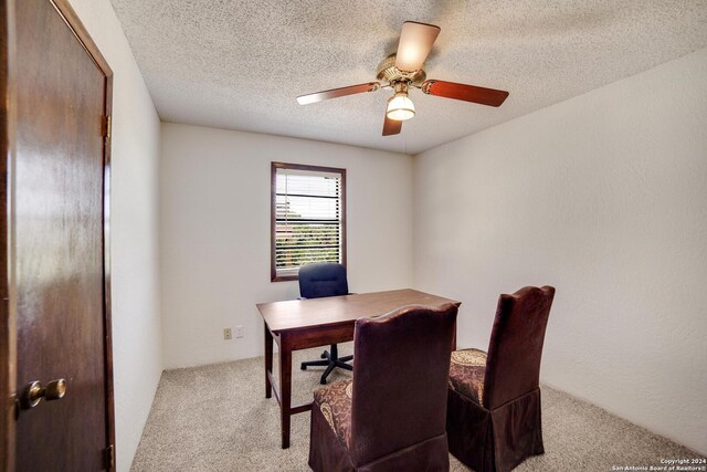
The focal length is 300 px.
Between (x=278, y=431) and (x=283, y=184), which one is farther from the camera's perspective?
(x=283, y=184)

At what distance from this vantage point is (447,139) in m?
3.63

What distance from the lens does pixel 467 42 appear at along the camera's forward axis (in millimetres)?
1753

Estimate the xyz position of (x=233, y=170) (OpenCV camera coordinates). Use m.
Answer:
(-1.29, -0.70, 3.26)

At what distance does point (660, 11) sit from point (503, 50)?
702 millimetres

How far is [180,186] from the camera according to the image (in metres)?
3.05

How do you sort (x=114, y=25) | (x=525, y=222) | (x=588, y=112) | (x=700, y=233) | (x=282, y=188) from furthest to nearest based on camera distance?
(x=282, y=188) > (x=525, y=222) > (x=588, y=112) > (x=700, y=233) > (x=114, y=25)

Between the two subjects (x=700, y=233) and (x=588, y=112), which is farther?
(x=588, y=112)

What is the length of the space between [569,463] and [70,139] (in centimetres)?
285

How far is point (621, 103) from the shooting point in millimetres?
2184

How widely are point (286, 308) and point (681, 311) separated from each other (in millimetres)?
2628

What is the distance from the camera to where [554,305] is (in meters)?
2.61

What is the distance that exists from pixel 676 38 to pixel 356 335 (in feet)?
7.96

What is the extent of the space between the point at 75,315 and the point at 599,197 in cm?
318

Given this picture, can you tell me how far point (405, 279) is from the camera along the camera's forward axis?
4.30 m

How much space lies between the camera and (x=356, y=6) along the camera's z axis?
4.84ft

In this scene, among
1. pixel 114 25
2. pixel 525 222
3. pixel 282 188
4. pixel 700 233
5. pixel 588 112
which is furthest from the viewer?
pixel 282 188

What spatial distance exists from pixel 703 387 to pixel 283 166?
3760 millimetres

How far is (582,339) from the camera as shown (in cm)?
242

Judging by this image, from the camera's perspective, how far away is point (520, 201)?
289 centimetres

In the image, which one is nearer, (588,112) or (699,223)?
(699,223)

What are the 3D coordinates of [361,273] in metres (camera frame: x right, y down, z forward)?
(0.11, 0.49, 3.98)

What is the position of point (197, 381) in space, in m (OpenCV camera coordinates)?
(-1.42, 1.33, 2.76)
